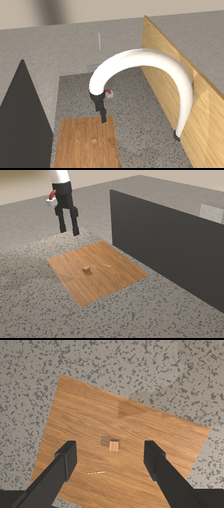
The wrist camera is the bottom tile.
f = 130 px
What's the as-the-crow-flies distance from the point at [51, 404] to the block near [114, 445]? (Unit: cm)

21.4cm.

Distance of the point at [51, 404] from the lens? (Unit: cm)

37.1cm.

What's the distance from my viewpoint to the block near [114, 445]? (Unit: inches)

13.8in.

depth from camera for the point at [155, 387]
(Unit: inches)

13.5in.

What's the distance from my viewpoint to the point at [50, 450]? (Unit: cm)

38.9cm.

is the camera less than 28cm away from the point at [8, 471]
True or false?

False.

